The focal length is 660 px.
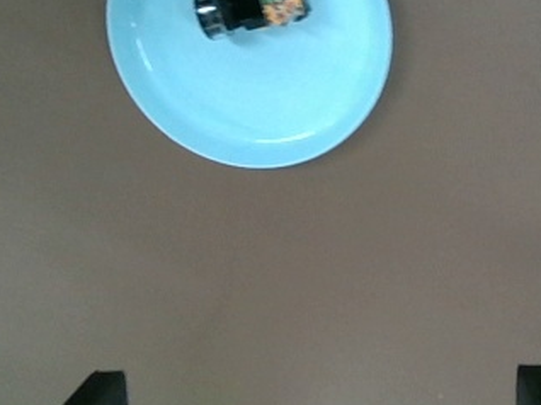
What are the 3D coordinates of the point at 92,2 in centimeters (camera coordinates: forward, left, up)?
(45.6, 12.0, 13.6)

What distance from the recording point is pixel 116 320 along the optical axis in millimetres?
581

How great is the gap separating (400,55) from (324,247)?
0.161m

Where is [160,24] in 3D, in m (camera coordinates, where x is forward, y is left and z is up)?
(0.450, 0.073, 0.120)

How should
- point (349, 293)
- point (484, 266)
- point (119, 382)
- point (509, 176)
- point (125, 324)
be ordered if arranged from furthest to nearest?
point (125, 324) → point (349, 293) → point (484, 266) → point (509, 176) → point (119, 382)

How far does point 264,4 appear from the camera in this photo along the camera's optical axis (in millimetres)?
400

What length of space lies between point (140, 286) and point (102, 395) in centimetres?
41.8

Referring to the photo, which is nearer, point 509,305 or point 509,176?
point 509,176

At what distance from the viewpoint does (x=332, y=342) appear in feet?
1.792

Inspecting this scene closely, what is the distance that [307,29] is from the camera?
1.409ft

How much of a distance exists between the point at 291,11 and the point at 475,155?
6.41 inches

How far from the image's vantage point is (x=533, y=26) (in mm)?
397

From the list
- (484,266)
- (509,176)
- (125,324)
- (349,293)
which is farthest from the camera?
(125,324)

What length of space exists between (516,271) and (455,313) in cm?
6.0

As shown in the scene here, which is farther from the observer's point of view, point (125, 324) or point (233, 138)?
point (125, 324)

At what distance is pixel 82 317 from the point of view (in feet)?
1.923

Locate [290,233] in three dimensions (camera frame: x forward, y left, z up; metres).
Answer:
(0.507, -0.016, -0.023)

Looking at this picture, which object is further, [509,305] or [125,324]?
[125,324]

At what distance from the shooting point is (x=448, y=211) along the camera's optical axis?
0.471m

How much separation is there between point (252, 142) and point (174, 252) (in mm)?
120

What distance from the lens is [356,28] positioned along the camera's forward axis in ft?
1.380

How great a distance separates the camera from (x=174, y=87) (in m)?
0.469

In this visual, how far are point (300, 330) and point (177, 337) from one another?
10.4cm
